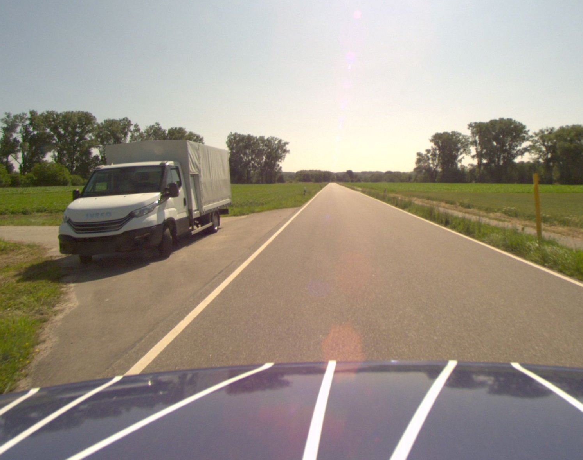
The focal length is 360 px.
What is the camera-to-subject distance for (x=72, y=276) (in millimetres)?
7973

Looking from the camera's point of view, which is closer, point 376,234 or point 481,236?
point 481,236

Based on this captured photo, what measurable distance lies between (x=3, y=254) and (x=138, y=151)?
4.31 meters

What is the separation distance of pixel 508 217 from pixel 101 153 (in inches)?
732

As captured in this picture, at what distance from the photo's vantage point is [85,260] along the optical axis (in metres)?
7.50

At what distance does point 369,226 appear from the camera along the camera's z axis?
41.5 ft

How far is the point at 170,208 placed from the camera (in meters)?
8.62

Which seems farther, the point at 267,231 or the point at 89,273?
the point at 267,231

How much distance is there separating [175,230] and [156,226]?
934mm

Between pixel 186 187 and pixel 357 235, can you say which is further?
pixel 357 235

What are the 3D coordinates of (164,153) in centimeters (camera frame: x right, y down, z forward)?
(-322, -201, 948)

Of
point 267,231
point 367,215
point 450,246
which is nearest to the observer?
point 450,246

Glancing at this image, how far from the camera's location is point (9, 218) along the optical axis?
2297cm

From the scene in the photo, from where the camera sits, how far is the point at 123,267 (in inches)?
333

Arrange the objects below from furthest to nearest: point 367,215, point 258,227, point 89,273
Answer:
point 367,215 > point 258,227 > point 89,273

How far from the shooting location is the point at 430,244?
29.8 ft

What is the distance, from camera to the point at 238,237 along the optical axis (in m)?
11.3

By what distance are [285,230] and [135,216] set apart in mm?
5514

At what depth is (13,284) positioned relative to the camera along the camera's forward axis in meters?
7.63

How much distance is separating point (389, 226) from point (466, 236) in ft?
9.81

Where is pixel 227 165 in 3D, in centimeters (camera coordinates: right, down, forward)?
(-231, -241, 1330)

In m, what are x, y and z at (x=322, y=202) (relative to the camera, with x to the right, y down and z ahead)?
(2.37, -2.05, 25.89)

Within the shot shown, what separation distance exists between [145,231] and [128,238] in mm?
325
